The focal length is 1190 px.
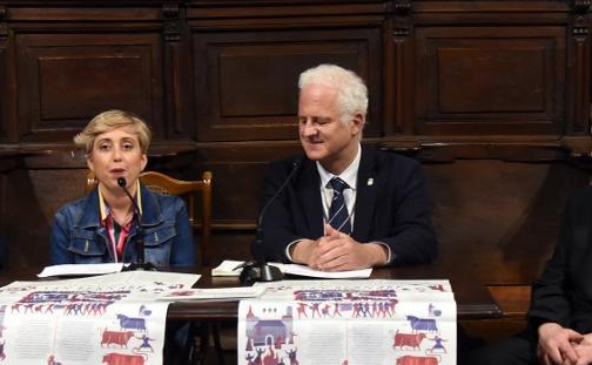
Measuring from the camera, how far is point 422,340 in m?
2.59

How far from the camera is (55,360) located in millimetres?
2675

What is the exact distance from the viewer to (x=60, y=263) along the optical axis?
3375 millimetres

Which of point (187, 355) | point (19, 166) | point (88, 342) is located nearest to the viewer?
point (88, 342)

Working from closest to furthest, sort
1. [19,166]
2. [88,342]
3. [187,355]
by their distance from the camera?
[88,342], [187,355], [19,166]

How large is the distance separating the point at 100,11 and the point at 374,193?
2.01 meters

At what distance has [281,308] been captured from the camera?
8.59 ft

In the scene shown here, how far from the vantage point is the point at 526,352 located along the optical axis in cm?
325

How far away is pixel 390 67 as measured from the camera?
5.02m

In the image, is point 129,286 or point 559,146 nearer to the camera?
point 129,286

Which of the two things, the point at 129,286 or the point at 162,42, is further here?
the point at 162,42

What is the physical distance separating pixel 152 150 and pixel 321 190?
142cm

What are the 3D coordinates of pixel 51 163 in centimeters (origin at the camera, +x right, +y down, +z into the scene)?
(-99, -8, 484)

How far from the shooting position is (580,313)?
3326mm

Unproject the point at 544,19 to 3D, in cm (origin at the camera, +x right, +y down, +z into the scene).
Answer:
(103, -68, 498)

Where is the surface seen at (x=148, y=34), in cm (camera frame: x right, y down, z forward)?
(-63, -63, 509)

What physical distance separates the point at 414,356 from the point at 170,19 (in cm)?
280

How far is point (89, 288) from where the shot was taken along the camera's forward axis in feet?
9.42

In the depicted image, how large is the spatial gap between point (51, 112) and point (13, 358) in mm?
2546

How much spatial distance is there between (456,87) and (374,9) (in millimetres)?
474

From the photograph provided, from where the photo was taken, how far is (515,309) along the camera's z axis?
446 cm

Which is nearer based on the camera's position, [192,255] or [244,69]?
[192,255]

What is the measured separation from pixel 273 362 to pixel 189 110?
8.61ft
